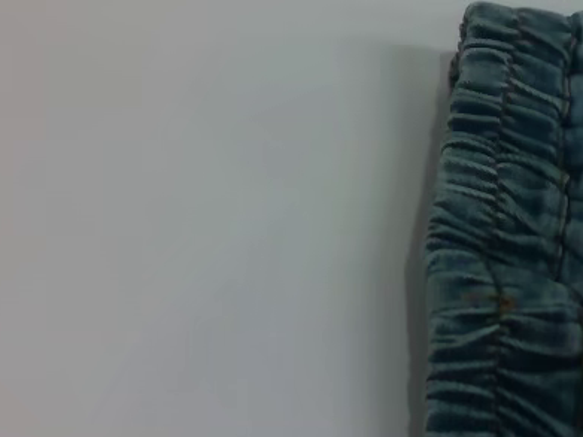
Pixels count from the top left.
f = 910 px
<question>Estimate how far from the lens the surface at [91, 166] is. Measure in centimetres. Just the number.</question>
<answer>33.4</answer>
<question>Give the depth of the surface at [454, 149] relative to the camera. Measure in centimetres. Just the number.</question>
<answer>35.5</answer>
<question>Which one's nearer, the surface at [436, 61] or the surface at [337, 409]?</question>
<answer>surface at [337, 409]</answer>
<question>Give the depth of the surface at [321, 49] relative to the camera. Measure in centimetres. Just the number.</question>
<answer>37.5</answer>
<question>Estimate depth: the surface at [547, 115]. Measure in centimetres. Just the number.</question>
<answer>36.6</answer>
